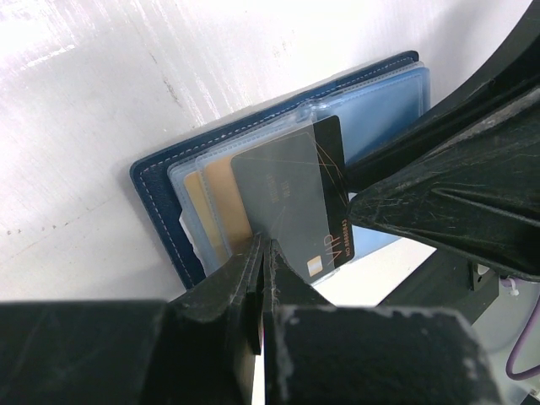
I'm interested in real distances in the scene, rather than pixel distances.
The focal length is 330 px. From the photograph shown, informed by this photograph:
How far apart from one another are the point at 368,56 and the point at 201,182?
0.105 metres

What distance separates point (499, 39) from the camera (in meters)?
0.210

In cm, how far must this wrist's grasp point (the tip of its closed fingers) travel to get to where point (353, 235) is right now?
6.1

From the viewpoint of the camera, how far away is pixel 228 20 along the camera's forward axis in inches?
4.88

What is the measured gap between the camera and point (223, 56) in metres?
0.128

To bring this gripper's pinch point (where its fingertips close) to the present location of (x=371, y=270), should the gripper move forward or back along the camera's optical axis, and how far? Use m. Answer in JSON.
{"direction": "forward", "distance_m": 0.073}

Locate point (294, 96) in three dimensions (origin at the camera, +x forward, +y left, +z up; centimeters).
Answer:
(14.9, -1.0, 4.9)

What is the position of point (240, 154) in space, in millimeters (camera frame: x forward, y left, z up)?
(133, 13, 20)

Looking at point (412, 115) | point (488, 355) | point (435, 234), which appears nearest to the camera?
point (435, 234)

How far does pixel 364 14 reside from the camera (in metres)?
0.154

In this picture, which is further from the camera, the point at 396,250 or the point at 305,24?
the point at 396,250

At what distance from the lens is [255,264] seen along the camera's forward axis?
0.355 feet

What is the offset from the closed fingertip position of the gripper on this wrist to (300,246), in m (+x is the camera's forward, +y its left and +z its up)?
(0.018, -0.018, -0.005)

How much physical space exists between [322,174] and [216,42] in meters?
0.072

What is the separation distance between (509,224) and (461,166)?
1.26 inches

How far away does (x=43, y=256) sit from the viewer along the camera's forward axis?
0.118 m

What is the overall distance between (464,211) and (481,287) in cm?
23.8

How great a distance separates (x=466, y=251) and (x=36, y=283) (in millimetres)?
169

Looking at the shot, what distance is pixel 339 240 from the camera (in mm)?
179

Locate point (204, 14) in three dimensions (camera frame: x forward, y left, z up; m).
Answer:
(0.119, 0.025, 0.070)

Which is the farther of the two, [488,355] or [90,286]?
[488,355]

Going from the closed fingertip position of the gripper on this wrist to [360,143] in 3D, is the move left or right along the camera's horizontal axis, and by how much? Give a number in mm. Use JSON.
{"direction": "right", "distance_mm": 48}

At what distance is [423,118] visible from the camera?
0.152 metres

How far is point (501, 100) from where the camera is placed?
136 mm

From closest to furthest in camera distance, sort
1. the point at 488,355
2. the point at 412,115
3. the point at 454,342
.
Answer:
the point at 454,342 → the point at 412,115 → the point at 488,355

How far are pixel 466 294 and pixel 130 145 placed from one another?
318 millimetres

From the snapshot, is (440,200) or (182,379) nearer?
(182,379)
